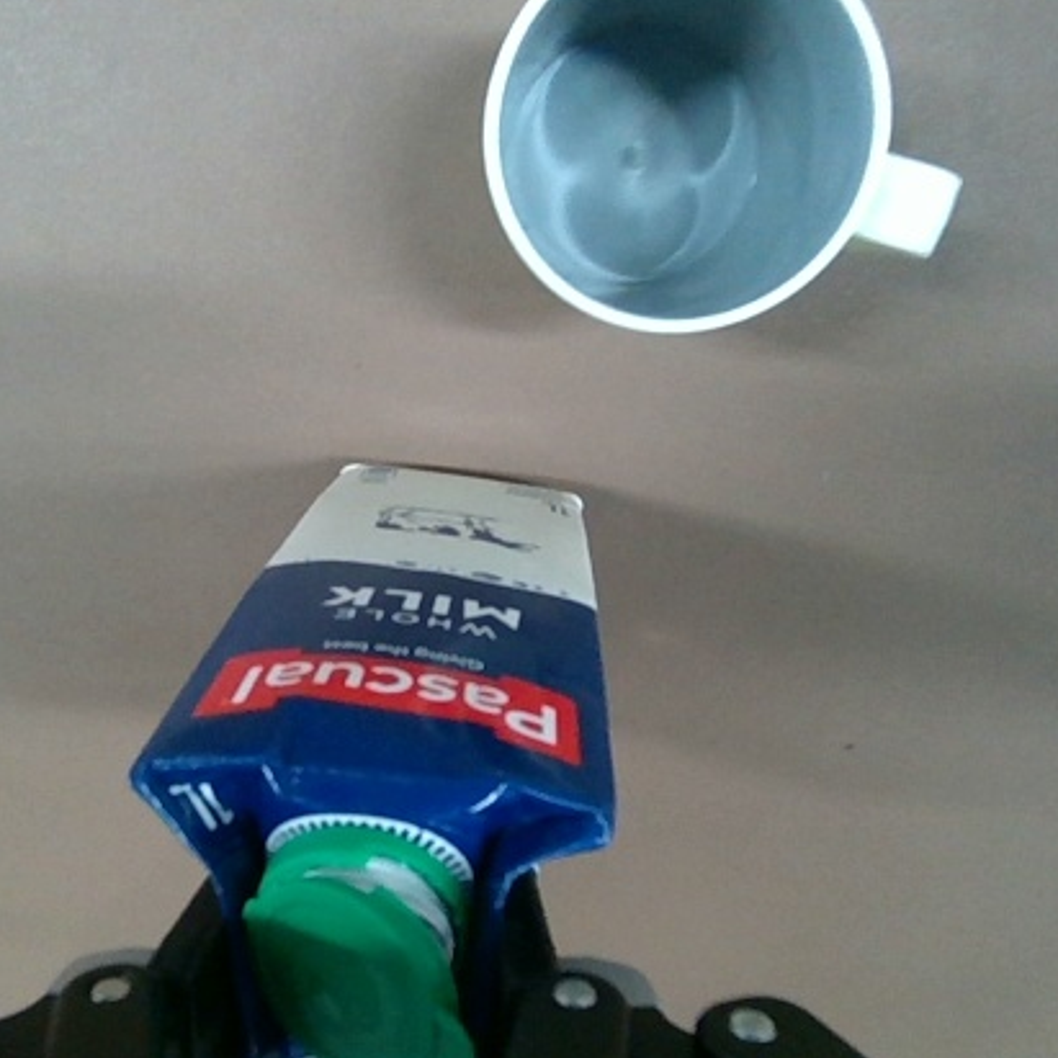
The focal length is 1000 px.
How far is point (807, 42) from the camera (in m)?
0.218
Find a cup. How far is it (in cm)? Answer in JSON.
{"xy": [688, 135], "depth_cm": 28.6}
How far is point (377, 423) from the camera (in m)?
0.324
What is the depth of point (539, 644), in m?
0.165
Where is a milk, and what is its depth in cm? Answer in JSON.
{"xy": [389, 688], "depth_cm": 14.5}
